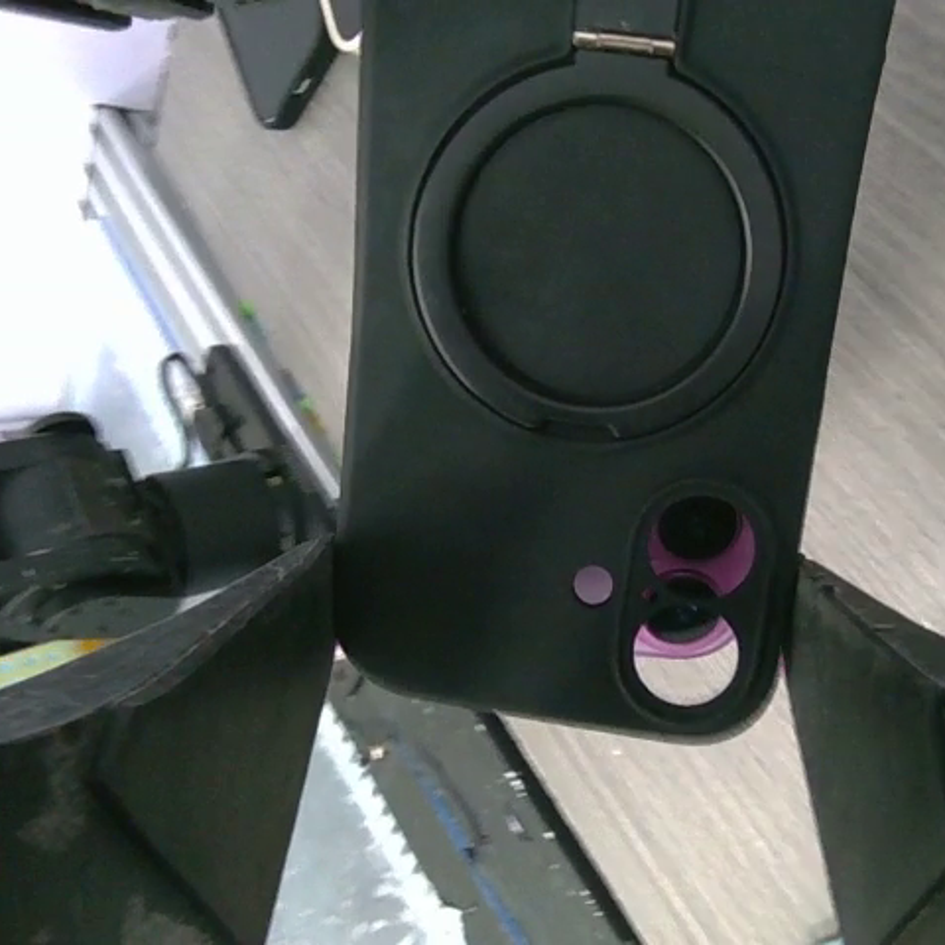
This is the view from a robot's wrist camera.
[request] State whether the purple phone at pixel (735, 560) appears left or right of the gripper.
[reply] Right.
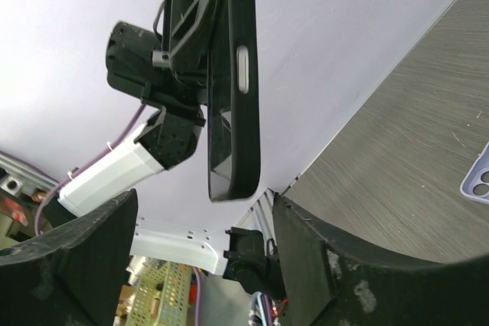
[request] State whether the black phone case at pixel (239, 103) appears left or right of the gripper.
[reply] Right.
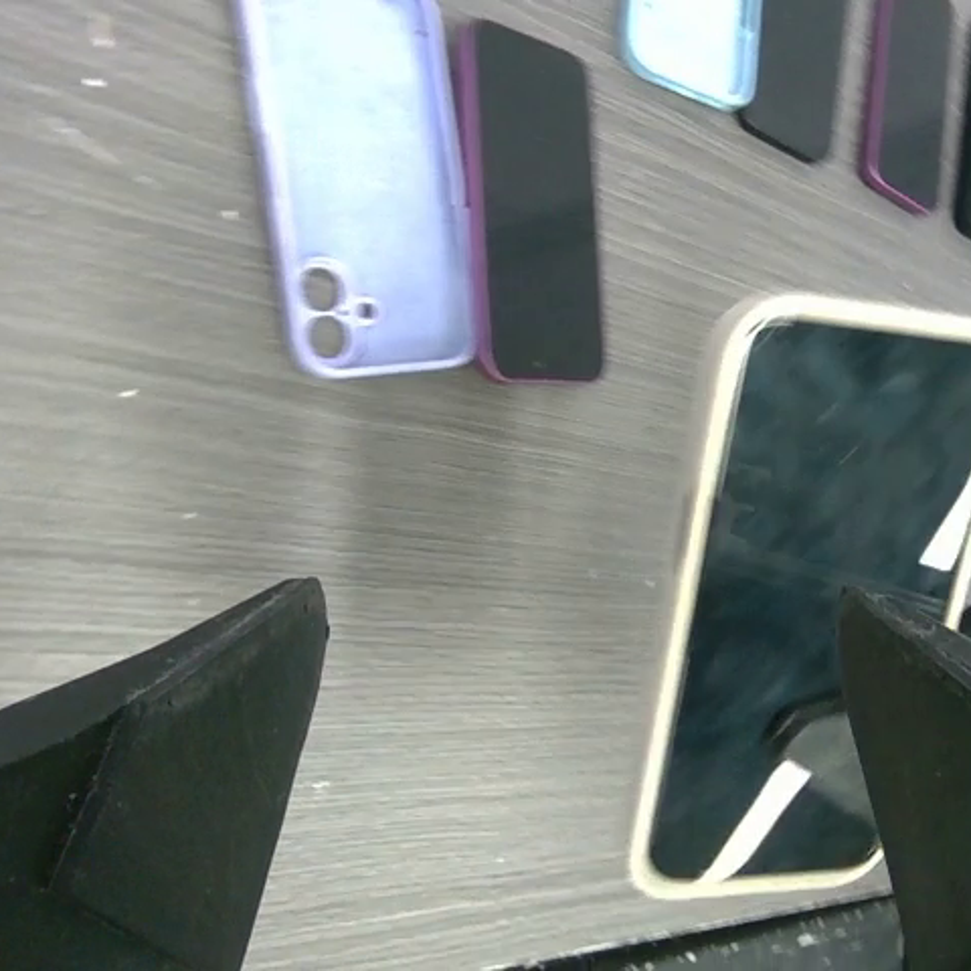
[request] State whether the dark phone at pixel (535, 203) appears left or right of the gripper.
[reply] Left.
